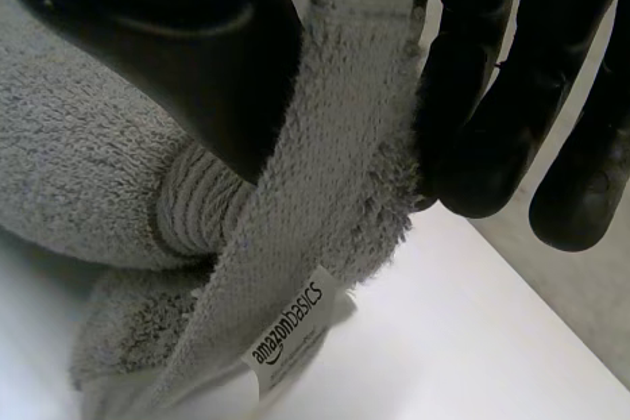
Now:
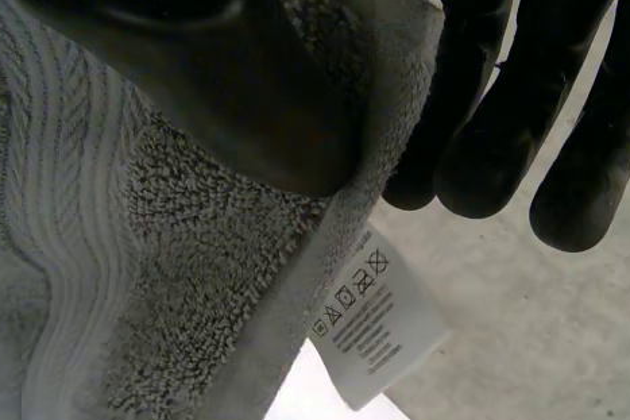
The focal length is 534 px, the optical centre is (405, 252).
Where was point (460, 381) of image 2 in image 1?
out of view
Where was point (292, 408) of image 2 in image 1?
[513, 350]
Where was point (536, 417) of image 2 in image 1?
out of view
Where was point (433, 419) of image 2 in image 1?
out of view
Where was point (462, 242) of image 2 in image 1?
out of view
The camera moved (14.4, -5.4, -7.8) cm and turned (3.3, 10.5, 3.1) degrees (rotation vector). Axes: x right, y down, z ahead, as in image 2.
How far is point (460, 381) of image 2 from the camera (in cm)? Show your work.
Match in image 1: out of view, so can't triangulate
Depth ≈ 74.3 cm
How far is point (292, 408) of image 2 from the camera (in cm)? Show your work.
Match in image 1: (513, 350)
Lens distortion: small
Corrected for the turn = (513, 350) rotated by (-3.3, -10.5, -3.1) degrees = (420, 377)
Parallax in x = 420 - 292 = 128 px
Pixels from centre = 420 - 405 = 15 px
Depth = (focal length · move right - pixels from centre · move ahead) / parallax = (534 · 14.4 - 15 · (-7.8)) / 128 = (7689.6 - (-117)) / 128 = 7806.6 / 128 = 61.0 cm
